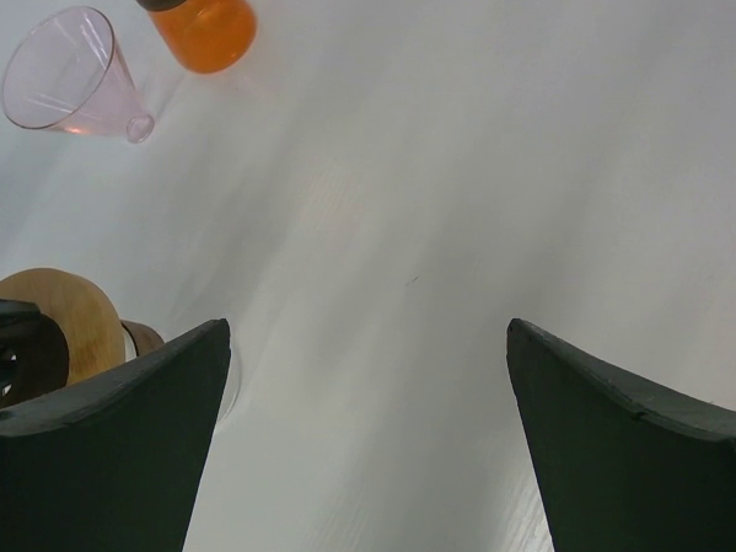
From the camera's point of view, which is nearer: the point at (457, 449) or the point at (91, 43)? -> point at (457, 449)
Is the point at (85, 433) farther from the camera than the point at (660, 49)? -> no
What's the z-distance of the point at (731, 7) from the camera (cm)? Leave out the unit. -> 34.1
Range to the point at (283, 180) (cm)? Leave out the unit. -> 41.1
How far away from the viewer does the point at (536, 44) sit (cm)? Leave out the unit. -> 37.7
